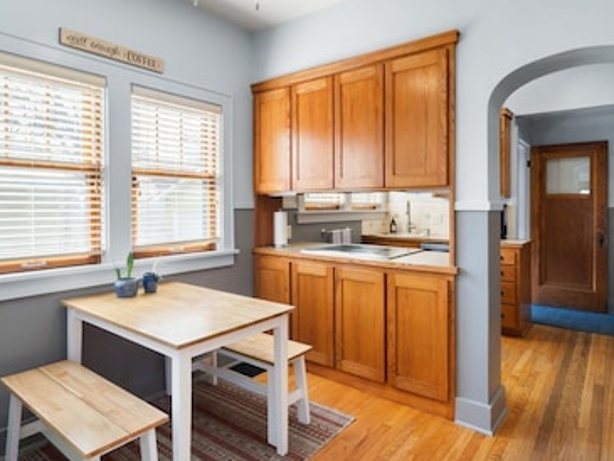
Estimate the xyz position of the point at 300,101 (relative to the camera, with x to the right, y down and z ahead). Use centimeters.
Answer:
(-4, -100, 339)

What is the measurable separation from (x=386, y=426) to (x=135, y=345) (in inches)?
67.7

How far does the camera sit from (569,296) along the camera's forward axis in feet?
16.9

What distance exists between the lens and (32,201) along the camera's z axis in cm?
254

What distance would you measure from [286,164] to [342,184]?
59 cm

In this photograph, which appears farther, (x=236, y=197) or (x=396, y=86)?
(x=236, y=197)

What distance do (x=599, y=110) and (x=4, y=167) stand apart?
556 cm

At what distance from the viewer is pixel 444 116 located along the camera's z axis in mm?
2587

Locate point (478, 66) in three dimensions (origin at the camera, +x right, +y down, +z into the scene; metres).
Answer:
(1.03, -0.97, 2.51)

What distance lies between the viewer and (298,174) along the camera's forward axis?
3410mm

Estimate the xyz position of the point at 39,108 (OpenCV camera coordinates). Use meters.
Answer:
(-1.51, -0.69, 2.56)

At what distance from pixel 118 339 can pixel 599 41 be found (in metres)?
3.28

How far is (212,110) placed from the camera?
3.45 metres

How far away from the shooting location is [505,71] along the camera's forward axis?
2421 mm

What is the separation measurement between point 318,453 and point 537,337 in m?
2.91

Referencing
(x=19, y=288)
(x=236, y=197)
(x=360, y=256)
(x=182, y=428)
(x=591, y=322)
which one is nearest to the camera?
(x=182, y=428)

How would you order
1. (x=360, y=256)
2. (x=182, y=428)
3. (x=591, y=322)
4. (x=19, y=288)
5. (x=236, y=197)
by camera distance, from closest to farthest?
(x=182, y=428)
(x=19, y=288)
(x=360, y=256)
(x=236, y=197)
(x=591, y=322)

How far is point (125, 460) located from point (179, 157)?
2026mm

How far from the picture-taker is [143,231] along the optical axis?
309 cm

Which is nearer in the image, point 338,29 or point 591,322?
point 338,29

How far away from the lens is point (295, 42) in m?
3.50

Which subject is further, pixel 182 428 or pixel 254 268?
pixel 254 268

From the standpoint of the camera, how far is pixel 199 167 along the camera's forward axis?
3.42 metres
